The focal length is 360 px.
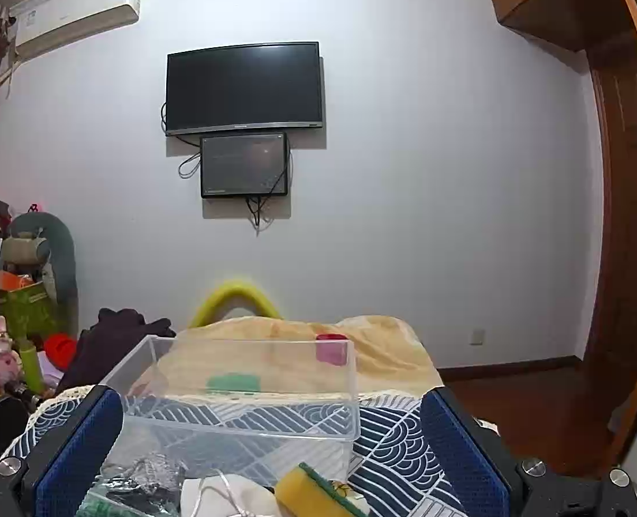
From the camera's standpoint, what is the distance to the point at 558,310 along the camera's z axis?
179.1cm

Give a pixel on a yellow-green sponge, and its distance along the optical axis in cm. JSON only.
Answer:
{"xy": [320, 504], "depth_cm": 19.0}

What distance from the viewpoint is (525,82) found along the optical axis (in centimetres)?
158.5

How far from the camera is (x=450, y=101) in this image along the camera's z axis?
1585mm

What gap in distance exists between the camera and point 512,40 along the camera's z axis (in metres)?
1.546

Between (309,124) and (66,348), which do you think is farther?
(309,124)

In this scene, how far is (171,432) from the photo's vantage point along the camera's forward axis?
9.76 inches

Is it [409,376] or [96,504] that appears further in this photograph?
[409,376]

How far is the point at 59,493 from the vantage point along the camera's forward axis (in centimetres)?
5.3

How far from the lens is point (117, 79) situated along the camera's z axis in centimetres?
146.1

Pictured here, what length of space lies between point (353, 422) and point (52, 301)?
1.750m

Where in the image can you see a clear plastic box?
[245,400]

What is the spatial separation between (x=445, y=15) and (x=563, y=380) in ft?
7.094

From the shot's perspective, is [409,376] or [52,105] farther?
[52,105]

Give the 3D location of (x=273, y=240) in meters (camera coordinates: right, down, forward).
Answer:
(-0.208, -0.083, 1.642)

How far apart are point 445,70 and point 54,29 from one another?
2087mm

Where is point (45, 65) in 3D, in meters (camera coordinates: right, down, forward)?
(-1.505, -1.197, 1.394)

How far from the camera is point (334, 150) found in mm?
1595

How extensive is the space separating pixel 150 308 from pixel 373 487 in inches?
65.35
